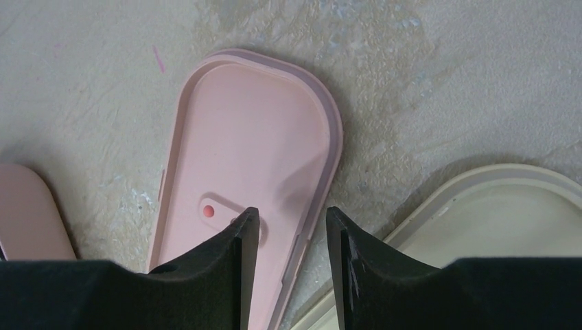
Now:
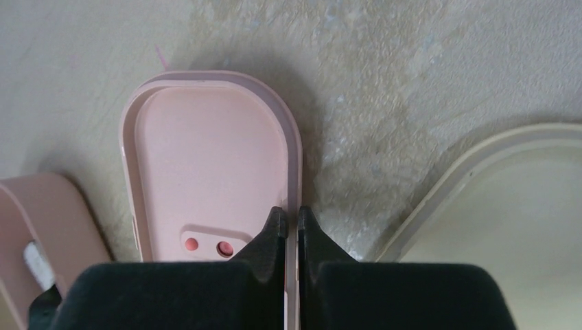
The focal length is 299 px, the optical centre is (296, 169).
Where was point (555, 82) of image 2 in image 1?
[522, 125]
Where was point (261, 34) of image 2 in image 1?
[266, 50]
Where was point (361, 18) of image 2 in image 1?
[362, 48]
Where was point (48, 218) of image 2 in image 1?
[12, 213]
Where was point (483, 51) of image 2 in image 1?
[466, 91]
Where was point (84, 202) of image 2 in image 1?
[52, 198]
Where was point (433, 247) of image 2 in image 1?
hidden
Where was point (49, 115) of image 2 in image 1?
[21, 102]
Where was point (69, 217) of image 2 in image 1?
[36, 213]
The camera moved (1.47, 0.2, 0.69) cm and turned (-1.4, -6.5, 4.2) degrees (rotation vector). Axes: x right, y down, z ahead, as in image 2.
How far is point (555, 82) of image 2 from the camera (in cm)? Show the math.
Match in image 1: (522, 125)
Lens distortion: small
Without the rotation = (522, 125) rotated by (1.4, 6.5, -4.2) degrees = (577, 93)
Shift in x = 577 - 555 = 22 px
Pixels from centre = 577 - 296 = 281 px
Depth = (focal length * move right - pixels from centre * move ahead) / shift = (299 * 1.47 - 281 * 0.69) / 22 = (439.53 - 193.89) / 22 = 245.64 / 22 = 11.2 cm
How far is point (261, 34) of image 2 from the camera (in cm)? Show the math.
Match in image 1: (266, 50)
Lens distortion: small
Without the rotation = (266, 50) rotated by (1.4, 6.5, -4.2) degrees = (291, 44)
Shift in x = 291 - 261 = 30 px
Pixels from centre = 291 - 296 = -5 px
Depth = (focal length * move right - pixels from centre * move ahead) / shift = (299 * 1.47 - (-5) * 0.69) / 30 = (439.53 - (-3.45)) / 30 = 442.98 / 30 = 14.8 cm
